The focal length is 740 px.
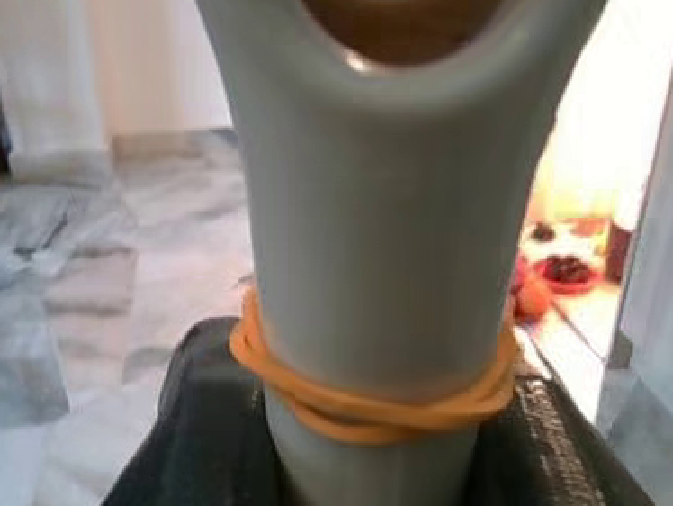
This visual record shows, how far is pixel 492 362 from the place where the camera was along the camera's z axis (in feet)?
0.217

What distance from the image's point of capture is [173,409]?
0.229 ft

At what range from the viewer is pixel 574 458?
2.63 inches

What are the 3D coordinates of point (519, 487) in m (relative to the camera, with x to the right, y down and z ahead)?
(0.016, 0.021, 0.064)

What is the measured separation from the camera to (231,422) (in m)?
0.067

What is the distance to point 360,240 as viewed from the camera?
5.4 cm

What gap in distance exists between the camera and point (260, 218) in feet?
0.193

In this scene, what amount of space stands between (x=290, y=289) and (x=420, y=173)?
0.014 m

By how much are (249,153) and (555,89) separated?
24 mm

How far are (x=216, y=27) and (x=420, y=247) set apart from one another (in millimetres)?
22

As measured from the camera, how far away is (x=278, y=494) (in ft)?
0.216

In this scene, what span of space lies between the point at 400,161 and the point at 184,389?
0.034m

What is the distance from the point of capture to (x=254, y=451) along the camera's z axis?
2.56 inches

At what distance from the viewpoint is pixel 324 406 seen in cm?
6.0

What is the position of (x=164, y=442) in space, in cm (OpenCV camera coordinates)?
(-1.6, 1.7, 6.6)

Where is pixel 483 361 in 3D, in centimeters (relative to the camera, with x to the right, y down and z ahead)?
(1.3, 0.9, 6.4)
